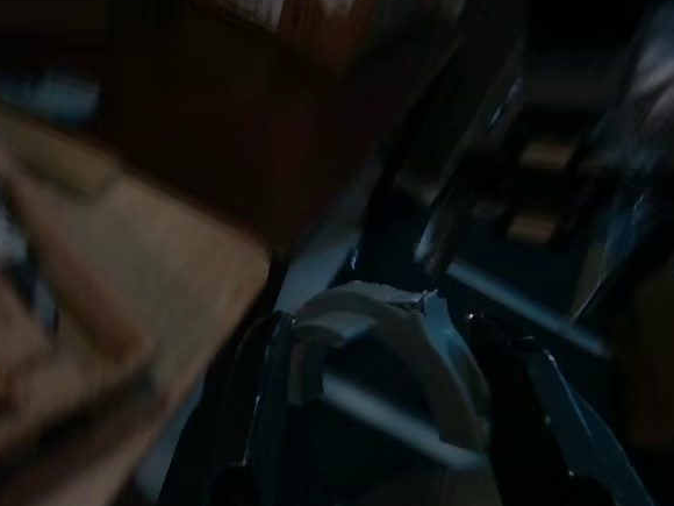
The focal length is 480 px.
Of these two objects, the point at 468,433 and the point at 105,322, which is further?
the point at 105,322

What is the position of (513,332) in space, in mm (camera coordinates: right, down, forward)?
(32, 14, 86)

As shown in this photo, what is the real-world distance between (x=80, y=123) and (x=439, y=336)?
39.8 centimetres

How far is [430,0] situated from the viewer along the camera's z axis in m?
0.873

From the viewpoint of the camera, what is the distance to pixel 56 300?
24.7 cm

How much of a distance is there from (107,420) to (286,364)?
0.183m

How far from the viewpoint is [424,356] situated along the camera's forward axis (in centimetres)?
8.8

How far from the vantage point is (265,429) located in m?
0.074

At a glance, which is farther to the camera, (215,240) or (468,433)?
(215,240)

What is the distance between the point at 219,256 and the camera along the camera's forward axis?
1.109 ft

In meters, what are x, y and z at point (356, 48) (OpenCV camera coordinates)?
(0.028, -0.298, 0.689)

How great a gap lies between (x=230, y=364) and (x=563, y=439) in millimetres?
53

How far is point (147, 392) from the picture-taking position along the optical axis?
9.69 inches

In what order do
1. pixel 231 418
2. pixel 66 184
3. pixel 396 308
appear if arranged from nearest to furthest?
pixel 231 418 < pixel 396 308 < pixel 66 184

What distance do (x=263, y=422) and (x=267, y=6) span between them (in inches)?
28.60

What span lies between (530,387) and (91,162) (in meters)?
0.349

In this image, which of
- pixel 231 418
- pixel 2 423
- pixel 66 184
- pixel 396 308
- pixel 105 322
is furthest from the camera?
pixel 66 184

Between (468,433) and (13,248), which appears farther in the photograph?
(13,248)

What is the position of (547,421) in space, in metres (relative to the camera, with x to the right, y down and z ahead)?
(0.032, 0.025, 0.070)

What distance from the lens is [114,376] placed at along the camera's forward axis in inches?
7.96

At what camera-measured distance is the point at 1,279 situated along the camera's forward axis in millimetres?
230

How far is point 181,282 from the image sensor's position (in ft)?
1.019
